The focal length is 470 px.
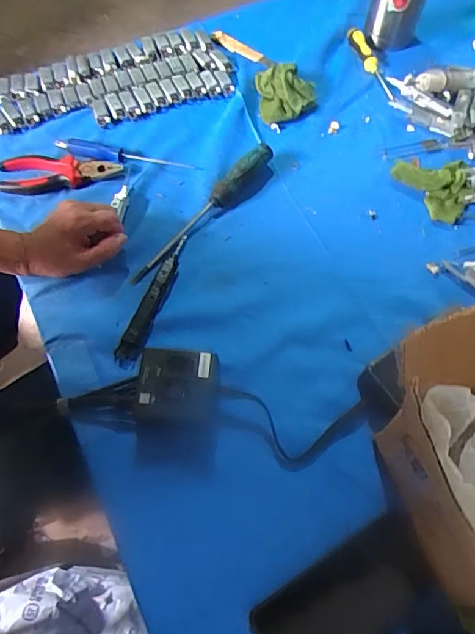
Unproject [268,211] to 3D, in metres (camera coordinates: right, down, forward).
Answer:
(0.040, -0.135, 0.605)

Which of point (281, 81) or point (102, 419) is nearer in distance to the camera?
point (102, 419)

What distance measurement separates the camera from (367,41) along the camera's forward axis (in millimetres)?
733

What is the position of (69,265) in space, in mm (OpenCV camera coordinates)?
(-188, -58, 527)

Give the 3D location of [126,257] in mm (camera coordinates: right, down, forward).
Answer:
(-133, -71, 562)

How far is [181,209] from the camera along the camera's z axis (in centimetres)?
59.6

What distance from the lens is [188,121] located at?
66.9 cm

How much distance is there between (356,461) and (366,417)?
0.148 ft

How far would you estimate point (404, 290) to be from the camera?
1.820ft

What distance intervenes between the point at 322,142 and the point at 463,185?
0.195 meters

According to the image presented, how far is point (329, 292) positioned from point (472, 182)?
0.238 m

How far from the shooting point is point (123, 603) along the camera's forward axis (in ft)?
3.059

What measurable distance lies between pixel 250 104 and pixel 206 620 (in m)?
0.633

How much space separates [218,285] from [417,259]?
245mm

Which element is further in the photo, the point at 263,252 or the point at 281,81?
the point at 281,81

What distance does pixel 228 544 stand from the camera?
1.508 ft

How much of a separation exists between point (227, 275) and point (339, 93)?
345 mm

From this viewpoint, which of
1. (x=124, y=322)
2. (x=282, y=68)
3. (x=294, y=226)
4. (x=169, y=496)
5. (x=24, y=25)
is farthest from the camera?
(x=24, y=25)

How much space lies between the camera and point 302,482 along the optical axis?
472 millimetres

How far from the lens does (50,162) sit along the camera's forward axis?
0.611 metres

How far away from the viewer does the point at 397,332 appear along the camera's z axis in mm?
530

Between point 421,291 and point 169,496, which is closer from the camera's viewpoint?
point 169,496

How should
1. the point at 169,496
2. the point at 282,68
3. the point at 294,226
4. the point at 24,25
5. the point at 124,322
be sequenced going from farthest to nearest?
the point at 24,25, the point at 282,68, the point at 294,226, the point at 124,322, the point at 169,496
